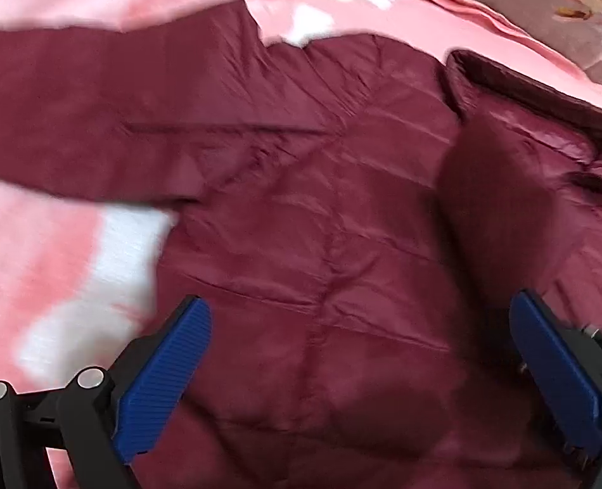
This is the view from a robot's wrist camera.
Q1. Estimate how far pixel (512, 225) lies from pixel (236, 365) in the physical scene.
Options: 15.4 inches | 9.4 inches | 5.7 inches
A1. 5.7 inches

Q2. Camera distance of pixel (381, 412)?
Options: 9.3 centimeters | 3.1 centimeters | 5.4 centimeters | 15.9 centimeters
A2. 15.9 centimeters

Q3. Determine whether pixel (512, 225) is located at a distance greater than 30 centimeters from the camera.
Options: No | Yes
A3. No

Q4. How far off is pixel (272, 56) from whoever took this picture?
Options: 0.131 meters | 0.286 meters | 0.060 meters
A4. 0.286 meters

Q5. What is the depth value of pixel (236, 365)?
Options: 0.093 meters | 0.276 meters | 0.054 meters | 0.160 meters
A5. 0.160 meters

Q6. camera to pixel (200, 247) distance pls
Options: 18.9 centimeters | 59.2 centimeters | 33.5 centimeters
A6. 18.9 centimeters

